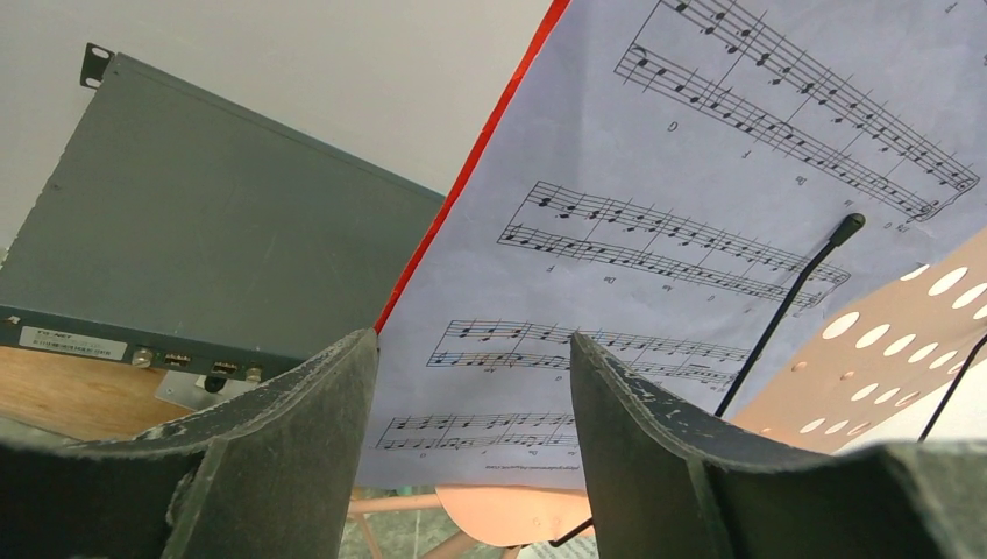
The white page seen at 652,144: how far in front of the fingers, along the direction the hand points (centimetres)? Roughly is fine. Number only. 2
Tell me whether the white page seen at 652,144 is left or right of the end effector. right
